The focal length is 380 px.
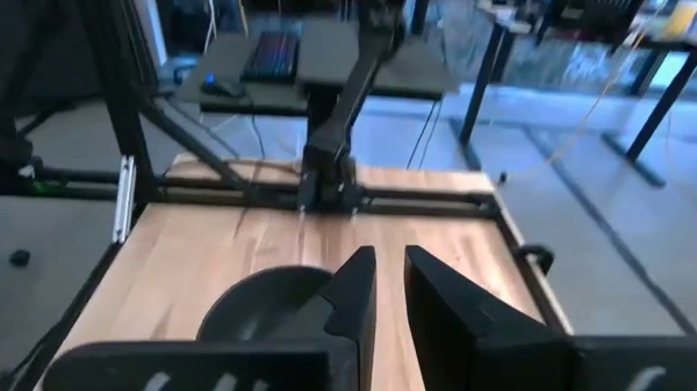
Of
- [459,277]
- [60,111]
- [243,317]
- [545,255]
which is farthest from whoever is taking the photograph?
[60,111]

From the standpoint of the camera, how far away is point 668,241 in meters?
2.262

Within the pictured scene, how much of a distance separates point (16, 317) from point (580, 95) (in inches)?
187.10

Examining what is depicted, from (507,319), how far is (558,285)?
7.043 ft

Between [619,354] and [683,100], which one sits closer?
[619,354]

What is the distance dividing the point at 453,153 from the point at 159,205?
242.1cm

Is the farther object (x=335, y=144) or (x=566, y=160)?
(x=566, y=160)

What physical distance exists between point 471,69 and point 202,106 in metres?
3.379

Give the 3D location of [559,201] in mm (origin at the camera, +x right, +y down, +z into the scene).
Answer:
(1429, 40, 2508)

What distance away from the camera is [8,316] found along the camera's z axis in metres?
1.487

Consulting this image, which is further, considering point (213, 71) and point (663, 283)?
point (663, 283)

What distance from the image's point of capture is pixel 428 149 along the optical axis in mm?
2877

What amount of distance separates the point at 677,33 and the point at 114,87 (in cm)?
307.2

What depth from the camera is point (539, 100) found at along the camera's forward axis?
12.828 ft

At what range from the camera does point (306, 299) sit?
378 mm

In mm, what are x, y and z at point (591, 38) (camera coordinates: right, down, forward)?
(1387, -894, 2101)

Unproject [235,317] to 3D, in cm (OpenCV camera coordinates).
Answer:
(-10.6, 11.5, 35.6)

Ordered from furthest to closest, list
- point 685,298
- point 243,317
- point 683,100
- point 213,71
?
point 683,100 → point 685,298 → point 213,71 → point 243,317

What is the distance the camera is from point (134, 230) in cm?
70.7

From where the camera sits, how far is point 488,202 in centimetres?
85.2

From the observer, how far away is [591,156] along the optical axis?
307.9 centimetres

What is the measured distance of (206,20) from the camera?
327.2 centimetres

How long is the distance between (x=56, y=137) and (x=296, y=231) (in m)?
2.577
